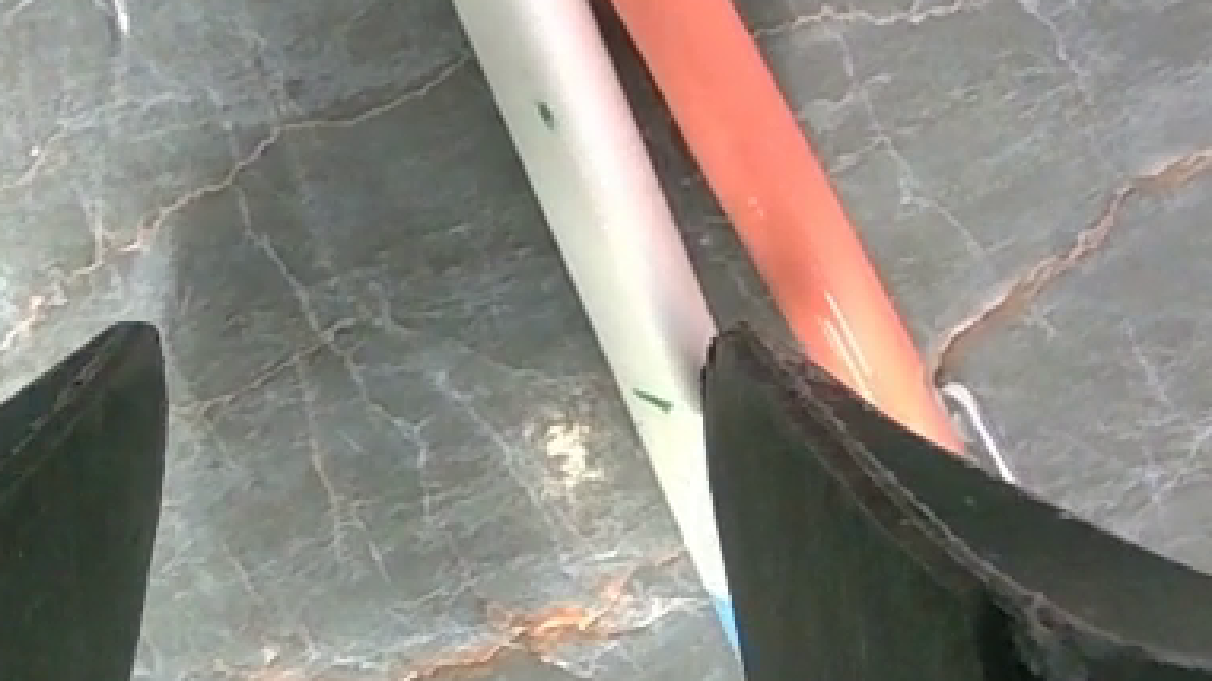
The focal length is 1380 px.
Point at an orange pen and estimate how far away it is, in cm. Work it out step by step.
Pixel: (698, 46)
Edge pixels: (675, 125), (772, 71)
Span in pixels = √((772 − 675)² + (125 − 71)²) = 111 px
Real span ≈ 1.2 cm
Depth = focal length × real span ÷ span in pixels = 1380 × 1.2 ÷ 111 = 14.9 cm
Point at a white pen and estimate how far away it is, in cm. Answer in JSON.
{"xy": [574, 138], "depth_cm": 14.9}
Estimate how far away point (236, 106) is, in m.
0.15
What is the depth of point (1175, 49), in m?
0.16
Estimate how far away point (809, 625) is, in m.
0.11
